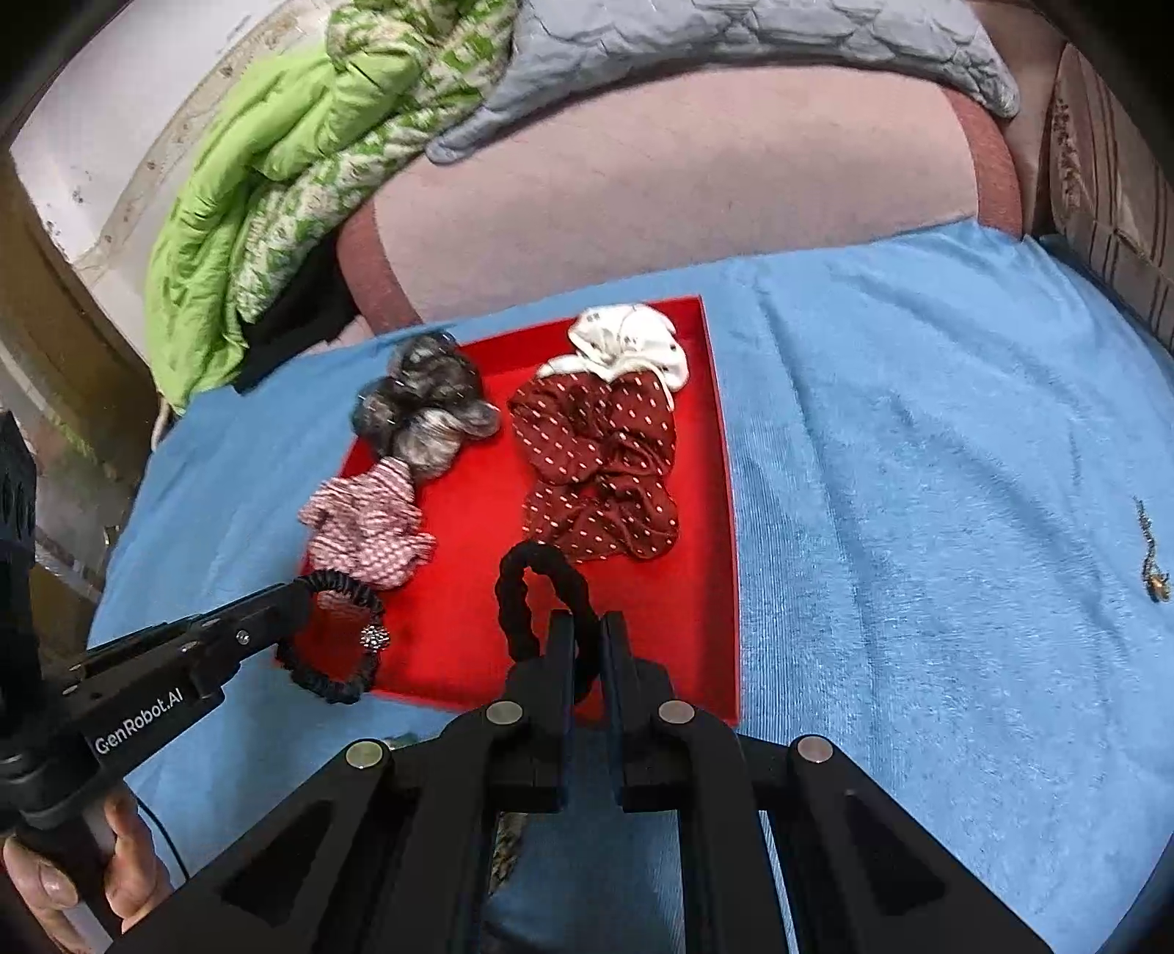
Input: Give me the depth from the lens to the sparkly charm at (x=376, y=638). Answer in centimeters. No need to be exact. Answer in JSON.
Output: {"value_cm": 18}
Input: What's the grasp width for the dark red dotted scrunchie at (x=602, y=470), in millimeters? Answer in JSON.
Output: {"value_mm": 62}
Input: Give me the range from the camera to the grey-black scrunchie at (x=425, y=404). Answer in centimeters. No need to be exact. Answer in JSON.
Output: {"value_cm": 26}
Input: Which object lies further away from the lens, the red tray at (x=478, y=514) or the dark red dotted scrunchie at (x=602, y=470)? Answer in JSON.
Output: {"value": "red tray"}
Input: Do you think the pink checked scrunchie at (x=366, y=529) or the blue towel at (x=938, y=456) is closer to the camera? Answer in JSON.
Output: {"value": "blue towel"}
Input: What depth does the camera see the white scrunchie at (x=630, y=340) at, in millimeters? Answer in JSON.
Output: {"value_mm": 233}
